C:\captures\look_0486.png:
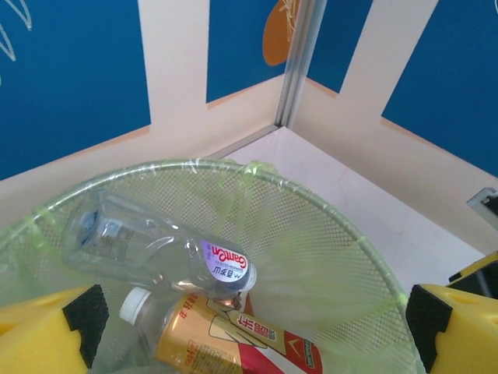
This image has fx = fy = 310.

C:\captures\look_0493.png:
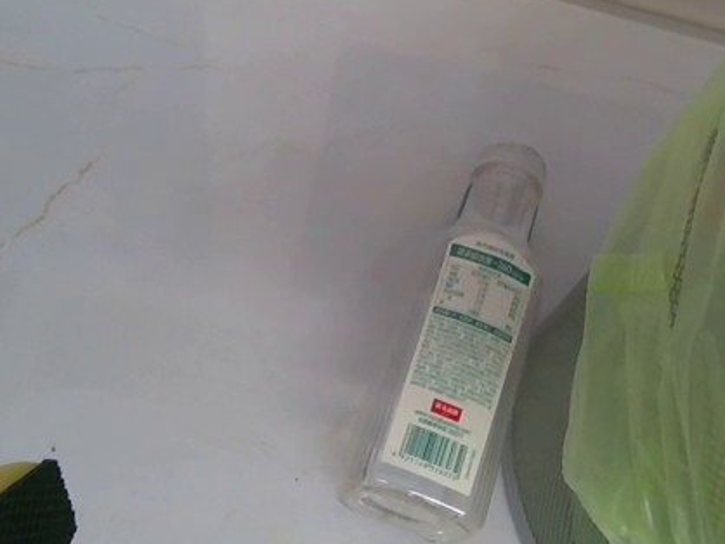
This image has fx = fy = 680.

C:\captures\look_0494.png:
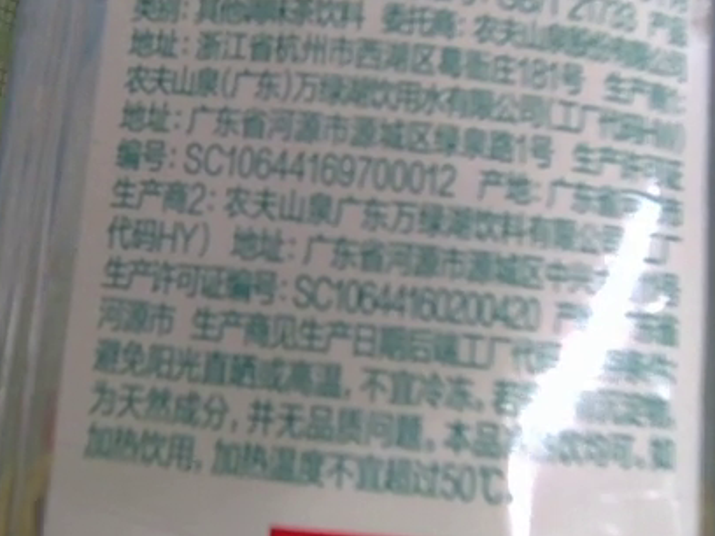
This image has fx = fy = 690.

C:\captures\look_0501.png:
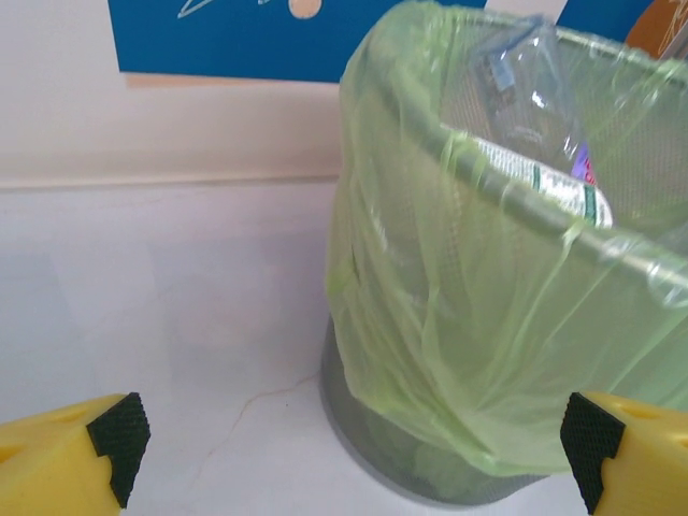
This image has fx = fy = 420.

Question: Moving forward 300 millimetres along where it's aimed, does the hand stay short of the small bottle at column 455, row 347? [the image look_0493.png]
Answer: no

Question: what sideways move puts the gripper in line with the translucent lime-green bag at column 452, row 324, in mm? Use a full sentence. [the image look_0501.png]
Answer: The side-to-side move that centers the gripper on the translucent lime-green bag at column 452, row 324 is 41 millimetres right.

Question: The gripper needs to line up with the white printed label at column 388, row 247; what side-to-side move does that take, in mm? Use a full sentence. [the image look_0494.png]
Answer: The horizontal offset in the image from the tool tip to the white printed label at column 388, row 247 is 6 millimetres right.

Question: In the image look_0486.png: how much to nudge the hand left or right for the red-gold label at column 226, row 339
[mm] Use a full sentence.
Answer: The lateral move that lines the hand up with the red-gold label at column 226, row 339 is 22 millimetres left.

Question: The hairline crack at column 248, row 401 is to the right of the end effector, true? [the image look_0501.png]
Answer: no

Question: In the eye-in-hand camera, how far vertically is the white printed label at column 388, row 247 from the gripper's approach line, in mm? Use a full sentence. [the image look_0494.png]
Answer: In the gripper's frame, the white printed label at column 388, row 247's up/down displacement from the approach line is 48 millimetres up.

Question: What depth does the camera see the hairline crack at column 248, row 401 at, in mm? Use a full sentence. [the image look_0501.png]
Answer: The camera sees the hairline crack at column 248, row 401 at a depth of 350 millimetres.

